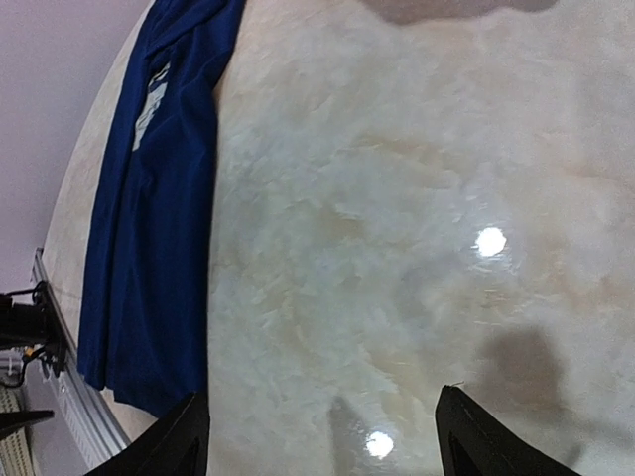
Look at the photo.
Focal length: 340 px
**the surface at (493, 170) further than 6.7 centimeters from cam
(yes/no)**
yes

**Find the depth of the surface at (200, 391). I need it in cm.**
roughly 21.4 centimeters

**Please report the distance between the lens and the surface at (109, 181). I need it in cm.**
roughly 34.4 centimeters

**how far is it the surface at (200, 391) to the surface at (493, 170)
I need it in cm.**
roughly 23.0 centimeters

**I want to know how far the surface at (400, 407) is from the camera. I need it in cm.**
roughly 14.9 centimeters

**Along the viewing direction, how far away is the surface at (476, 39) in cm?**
roughly 16.2 centimeters

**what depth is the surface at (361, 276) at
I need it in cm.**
roughly 17.5 centimeters

